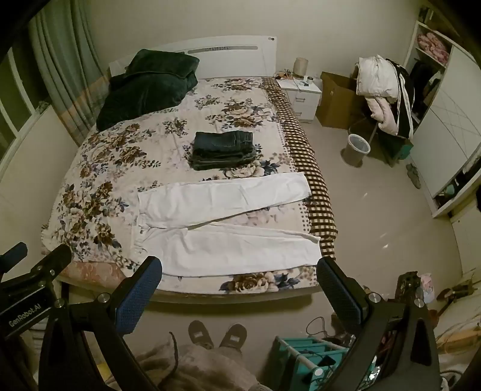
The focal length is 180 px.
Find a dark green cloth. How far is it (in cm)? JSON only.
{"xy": [229, 149], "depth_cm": 86.2}
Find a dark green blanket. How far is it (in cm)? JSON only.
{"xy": [156, 82], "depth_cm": 112.2}
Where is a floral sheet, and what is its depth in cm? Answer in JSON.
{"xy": [144, 152], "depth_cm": 100.4}
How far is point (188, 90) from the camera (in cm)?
138.3
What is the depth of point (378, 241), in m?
1.219
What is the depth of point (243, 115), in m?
1.175
